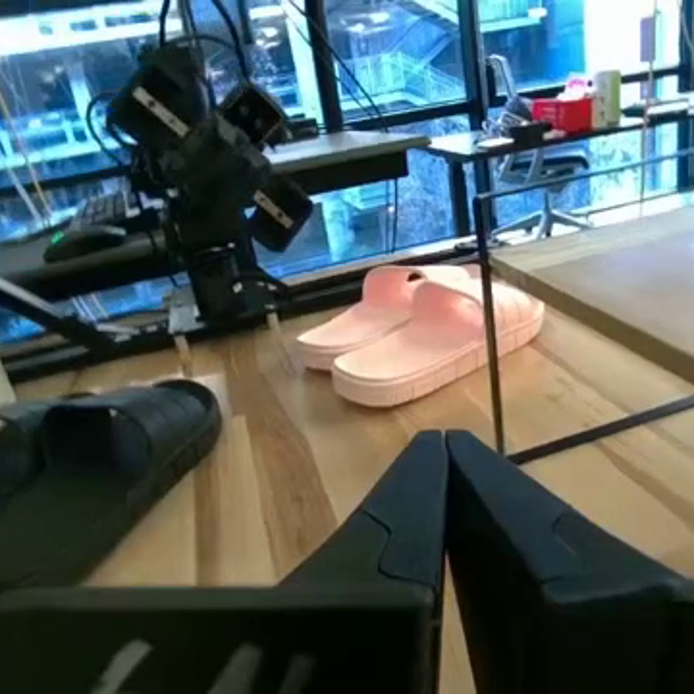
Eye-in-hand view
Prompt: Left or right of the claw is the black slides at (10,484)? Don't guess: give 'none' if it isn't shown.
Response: Left.

